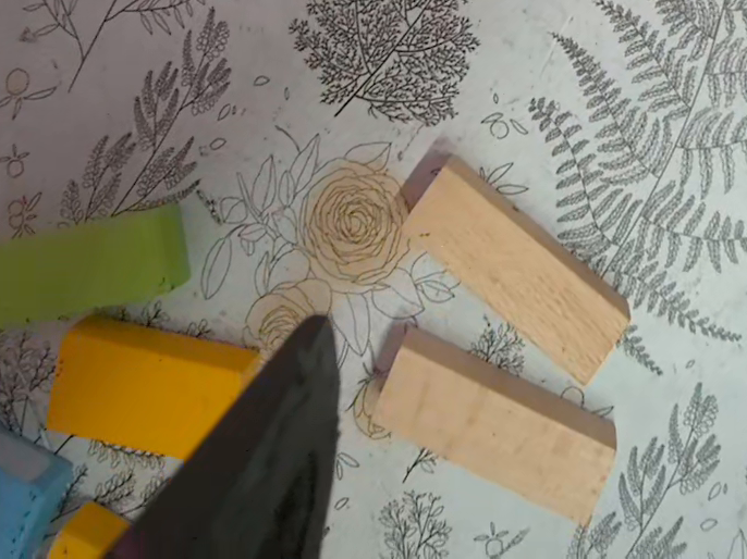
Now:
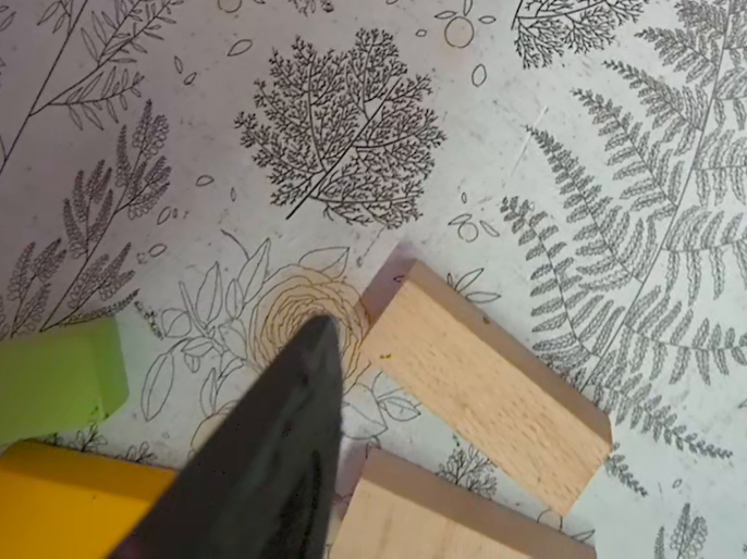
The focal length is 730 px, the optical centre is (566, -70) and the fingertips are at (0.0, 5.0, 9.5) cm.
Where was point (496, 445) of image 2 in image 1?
[524, 317]
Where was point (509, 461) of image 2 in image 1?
[535, 332]
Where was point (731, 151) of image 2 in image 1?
[740, 58]
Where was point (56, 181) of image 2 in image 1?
[127, 80]
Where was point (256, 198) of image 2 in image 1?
[307, 97]
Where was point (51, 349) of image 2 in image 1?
[121, 232]
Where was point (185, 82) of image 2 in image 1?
out of view
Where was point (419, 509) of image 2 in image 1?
[453, 375]
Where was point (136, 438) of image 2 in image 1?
[196, 315]
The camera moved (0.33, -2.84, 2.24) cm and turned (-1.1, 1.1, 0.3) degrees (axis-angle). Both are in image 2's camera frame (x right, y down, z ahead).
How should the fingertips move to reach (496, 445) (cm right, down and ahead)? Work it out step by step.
In image 1: (524, 317)
Lens distortion: small
Corrected for the turn = (524, 317) rotated by (1.1, -1.1, -0.3) degrees = (512, 300)
Disparity in y = 300 - 445 = -145 px
Pixels from centre = 300 - (-70) = 370 px
Depth = (focal length * move down - pixels from centre * move ahead) / disparity = (730 * (-2.84) - 370 * 2.24) / (-145) = (-2073.2 - 828.8) / (-145) = -2902 / (-145) = 20.0 cm
Right of the camera ~ -1.9 cm
Down from the camera ~ 13.2 cm
Offset = (right, down, depth) - fingertips = (-1.9, 13.2, 20.0) - (0.0, 5.0, 9.5) = (-1.9, 8.2, 10.5) cm
Is that point where the fingertips would close? no
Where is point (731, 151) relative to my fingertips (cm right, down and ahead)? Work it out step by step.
In image 1: (740, 58)
Lens distortion: small
Corrected for the turn = (740, 58) rotated by (1.1, -1.1, -0.3) degrees = (725, 42)
Disparity in y = 42 - 151 = -109 px
Pixels from centre = 42 - (-70) = 112 px
Depth = (focal length * move down - pixels from centre * move ahead) / disparity = (730 * (-2.84) - 112 * 2.24) / (-109) = (-2073.2 - 250.88) / (-109) = -2324.08 / (-109) = 21.3 cm
Right of the camera ~ 4.8 cm
Down from the camera ~ 6.0 cm
Offset = (right, down, depth) - fingertips = (4.8, 6.0, 21.3) - (0.0, 5.0, 9.5) = (4.8, 1.0, 11.8) cm
Is that point where the fingertips would close? no
